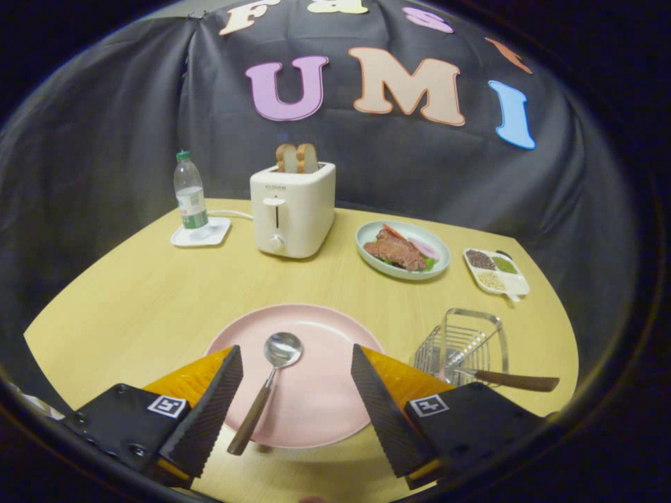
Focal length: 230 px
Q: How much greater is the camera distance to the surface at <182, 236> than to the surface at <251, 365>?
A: Roughly 238 mm farther from the camera.
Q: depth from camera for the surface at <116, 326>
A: The camera is 222 mm from the surface at <116, 326>.
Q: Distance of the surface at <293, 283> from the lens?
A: Estimated at 370 mm.
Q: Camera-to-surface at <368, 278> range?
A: It's about 396 mm away.
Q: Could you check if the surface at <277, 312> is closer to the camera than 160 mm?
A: no
